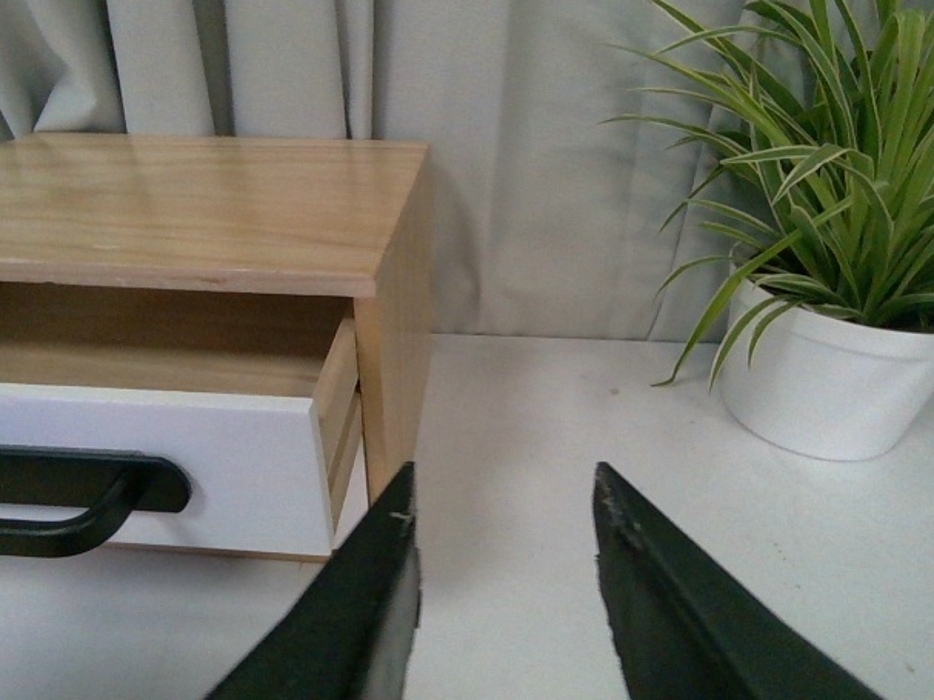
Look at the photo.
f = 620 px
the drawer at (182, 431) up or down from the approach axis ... down
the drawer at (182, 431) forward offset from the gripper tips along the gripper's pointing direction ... 103 mm
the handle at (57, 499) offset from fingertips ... left 162 mm / down 108 mm / forward 102 mm
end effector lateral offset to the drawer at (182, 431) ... left 105 mm
